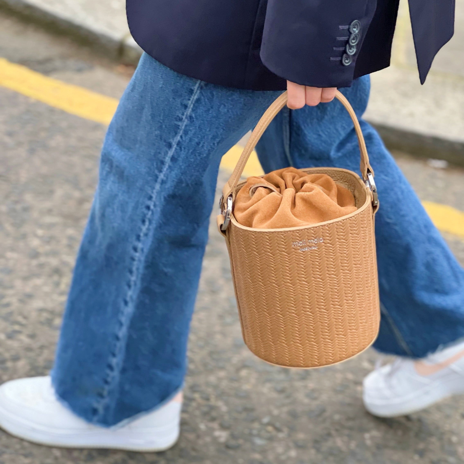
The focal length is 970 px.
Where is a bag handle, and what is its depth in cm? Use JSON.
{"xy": [261, 131], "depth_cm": 115.6}
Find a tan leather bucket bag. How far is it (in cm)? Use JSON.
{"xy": [306, 272], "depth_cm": 116.7}
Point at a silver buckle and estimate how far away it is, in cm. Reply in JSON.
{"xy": [372, 188], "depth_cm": 121.5}
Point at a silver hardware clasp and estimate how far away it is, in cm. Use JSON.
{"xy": [226, 211], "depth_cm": 117.7}
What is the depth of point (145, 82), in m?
1.199
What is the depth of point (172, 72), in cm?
117.5
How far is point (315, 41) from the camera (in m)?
1.044
